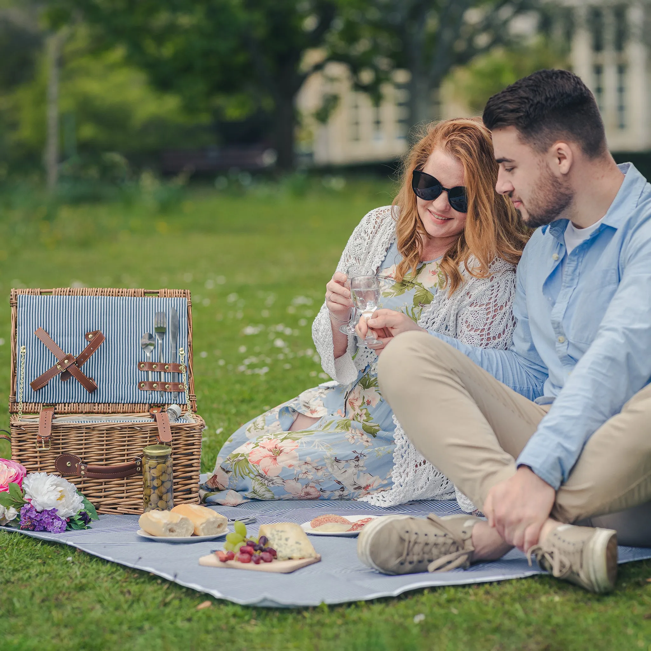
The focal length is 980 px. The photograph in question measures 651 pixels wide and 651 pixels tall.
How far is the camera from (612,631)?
2.60 metres

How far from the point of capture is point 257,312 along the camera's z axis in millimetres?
8875

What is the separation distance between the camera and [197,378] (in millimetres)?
6527

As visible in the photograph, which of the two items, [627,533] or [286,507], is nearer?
[627,533]

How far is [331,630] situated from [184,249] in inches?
427

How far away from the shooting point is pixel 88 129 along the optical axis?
35.1 metres

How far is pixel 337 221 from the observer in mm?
16281

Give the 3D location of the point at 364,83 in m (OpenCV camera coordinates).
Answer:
(1.19, -7.35, 29.83)

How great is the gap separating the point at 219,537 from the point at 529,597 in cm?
117

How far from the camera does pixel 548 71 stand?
318 centimetres

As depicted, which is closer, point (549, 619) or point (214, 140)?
point (549, 619)

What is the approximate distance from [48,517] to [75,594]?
0.60 m

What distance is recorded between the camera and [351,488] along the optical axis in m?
4.01

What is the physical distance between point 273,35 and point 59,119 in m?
12.1

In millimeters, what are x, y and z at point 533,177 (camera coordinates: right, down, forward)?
(666, -472, 3146)

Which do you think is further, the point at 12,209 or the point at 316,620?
the point at 12,209

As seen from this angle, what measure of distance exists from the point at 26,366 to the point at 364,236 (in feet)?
4.81

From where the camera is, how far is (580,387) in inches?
112

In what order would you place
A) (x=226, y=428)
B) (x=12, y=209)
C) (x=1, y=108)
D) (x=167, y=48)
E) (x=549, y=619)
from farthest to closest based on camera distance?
1. (x=1, y=108)
2. (x=167, y=48)
3. (x=12, y=209)
4. (x=226, y=428)
5. (x=549, y=619)

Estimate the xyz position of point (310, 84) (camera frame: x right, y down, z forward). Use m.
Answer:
(-0.73, -11.91, 48.53)

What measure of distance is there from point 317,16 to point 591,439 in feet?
84.6

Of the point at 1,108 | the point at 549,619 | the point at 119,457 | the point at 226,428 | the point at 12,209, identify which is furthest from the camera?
the point at 1,108

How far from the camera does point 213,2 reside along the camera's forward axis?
22672 millimetres
